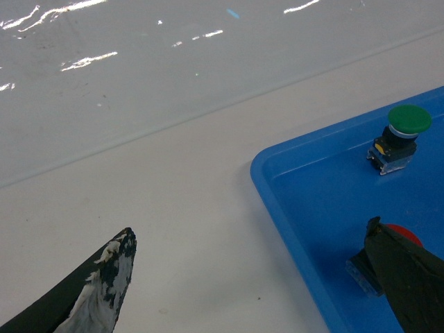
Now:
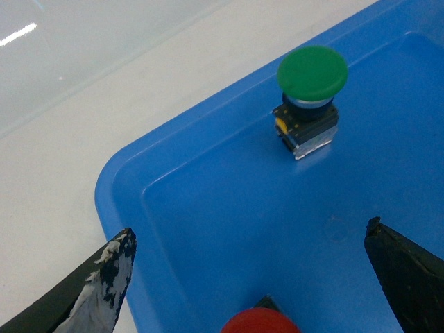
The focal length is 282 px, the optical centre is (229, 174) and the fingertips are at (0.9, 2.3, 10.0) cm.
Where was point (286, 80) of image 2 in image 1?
[394, 118]
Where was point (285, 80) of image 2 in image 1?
[394, 118]
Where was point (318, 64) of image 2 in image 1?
[413, 114]
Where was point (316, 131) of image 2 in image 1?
[400, 155]
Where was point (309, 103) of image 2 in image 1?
[405, 134]
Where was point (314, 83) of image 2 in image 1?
[411, 123]
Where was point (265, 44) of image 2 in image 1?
[353, 102]
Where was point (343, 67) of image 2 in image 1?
[429, 117]
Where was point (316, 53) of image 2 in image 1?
[412, 107]
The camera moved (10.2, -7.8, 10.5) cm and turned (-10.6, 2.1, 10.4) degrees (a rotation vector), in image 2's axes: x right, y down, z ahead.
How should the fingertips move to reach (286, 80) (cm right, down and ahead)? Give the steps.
In image 1: (394, 118)
Lens distortion: small
Corrected for the turn = (394, 118) rotated by (10.6, -2.1, -10.4) degrees = (373, 33)
Parallax in x = 373 − 286 = 87 px
Pixels from centre = 373 − 229 = 144 px
Depth = (focal length × move right − pixels from centre × move ahead) / parallax = (282 × 10.2 − 144 × 10.5) / 87 = (2876.4 − 1512) / 87 = 1364.4 / 87 = 15.7 cm
Right of the camera = (x − centre x) × depth / focal length = (286 − 229) × 15.7 / 282 = 3.2 cm
Down from the camera = (y − centre y) × depth / focal length = (80 − 174) × 15.7 / 282 = -5.2 cm
Offset = (right, down, depth) − fingertips = (3.2, -5.2, 15.7) − (0.9, 2.3, 10.0) = (2.3, -7.5, 5.7) cm
Would the fingertips close on that exact spot? no
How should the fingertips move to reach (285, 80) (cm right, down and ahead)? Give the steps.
In image 1: (394, 118)
Lens distortion: small
Corrected for the turn = (394, 118) rotated by (10.6, -2.1, -10.4) degrees = (373, 33)
Parallax in x = 373 − 285 = 88 px
Pixels from centre = 373 − 229 = 144 px
Depth = (focal length × move right − pixels from centre × move ahead) / parallax = (282 × 10.2 − 144 × 10.5) / 88 = (2876.4 − 1512) / 88 = 1364.4 / 88 = 15.5 cm
Right of the camera = (x − centre x) × depth / focal length = (285 − 229) × 15.5 / 282 = 3.1 cm
Down from the camera = (y − centre y) × depth / focal length = (80 − 174) × 15.5 / 282 = -5.2 cm
Offset = (right, down, depth) − fingertips = (3.1, -5.2, 15.5) − (0.9, 2.3, 10.0) = (2.2, -7.5, 5.5) cm
Would the fingertips close on that exact spot? no
